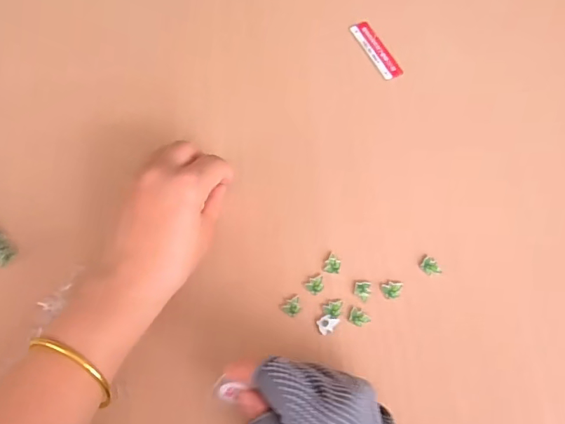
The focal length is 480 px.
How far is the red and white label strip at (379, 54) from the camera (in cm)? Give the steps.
Endpoints: (356, 23), (395, 78)
True size ≈ 6.5 cm
Apparent size = √((395 - 356)² + (78 - 23)²) = 67 px
Distance = focal length × true size / apparent size = 480 × 6.5 / 67 = 46.6 cm
